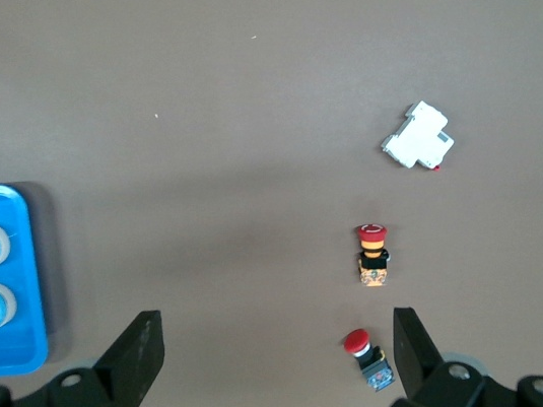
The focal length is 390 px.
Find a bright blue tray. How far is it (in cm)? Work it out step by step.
Location: (15, 348)
Edges: (12, 188), (12, 374)
Size in the image = 374 - 188 = 186 px
Physical size ≈ 26.0 cm
Distance from the camera = focal length × physical size / size in the image = 390 × 26.0 / 186 = 54.5 cm
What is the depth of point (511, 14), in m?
0.507
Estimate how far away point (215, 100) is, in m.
0.524
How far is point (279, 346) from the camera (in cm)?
56.0
